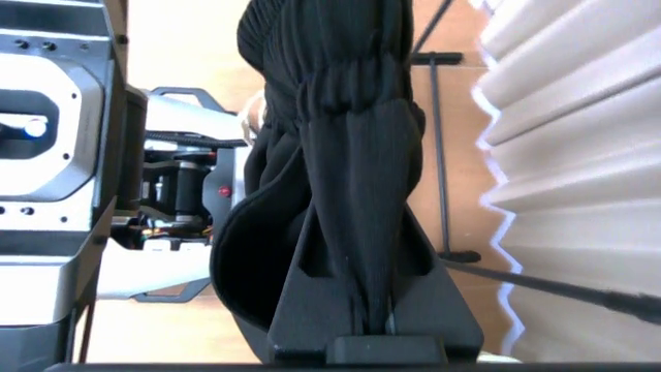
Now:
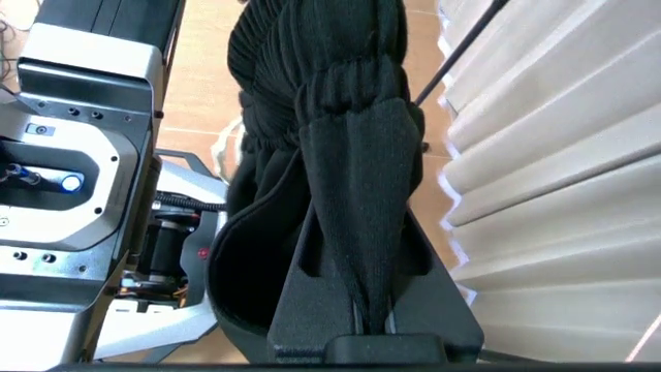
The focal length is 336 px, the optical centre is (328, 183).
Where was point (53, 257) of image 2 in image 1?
[31, 209]
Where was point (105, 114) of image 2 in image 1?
[58, 43]
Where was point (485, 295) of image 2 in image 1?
[526, 216]
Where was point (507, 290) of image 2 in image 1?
[550, 210]
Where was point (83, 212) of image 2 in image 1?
[50, 159]
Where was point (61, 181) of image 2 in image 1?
[24, 126]
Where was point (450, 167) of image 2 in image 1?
[486, 80]
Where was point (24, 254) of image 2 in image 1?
[1, 208]
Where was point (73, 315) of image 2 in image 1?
[59, 268]
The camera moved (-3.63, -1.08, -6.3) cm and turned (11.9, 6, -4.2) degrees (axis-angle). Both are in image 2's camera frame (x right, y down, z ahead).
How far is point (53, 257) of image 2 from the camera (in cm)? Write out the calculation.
Same point in image 1: (31, 209)
Lens distortion: small
Without the rotation = (31, 209) rotated by (-11.9, -6, 4.2) degrees = (-55, 261)
Shift in x = -55 - 53 = -108 px
Pixels from centre = -55 - 328 = -383 px
Depth = (focal length × move right - pixels from centre × move ahead) / shift = (336 × (-3.63) - (-383) × (-6.3)) / (-108) = (-1219.68 - 2412.9) / (-108) = -3632.58 / (-108) = 33.6 cm
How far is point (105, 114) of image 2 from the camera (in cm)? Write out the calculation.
Same point in image 1: (58, 43)
Lens distortion: small
Without the rotation = (58, 43) rotated by (-11.9, -6, 4.2) degrees = (26, 90)
Shift in x = 26 - 105 = -79 px
Pixels from centre = 26 - 328 = -302 px
Depth = (focal length × move right - pixels from centre × move ahead) / shift = (336 × (-3.63) - (-302) × (-6.3)) / (-79) = (-1219.68 - 1902.6) / (-79) = -3122.28 / (-79) = 39.5 cm
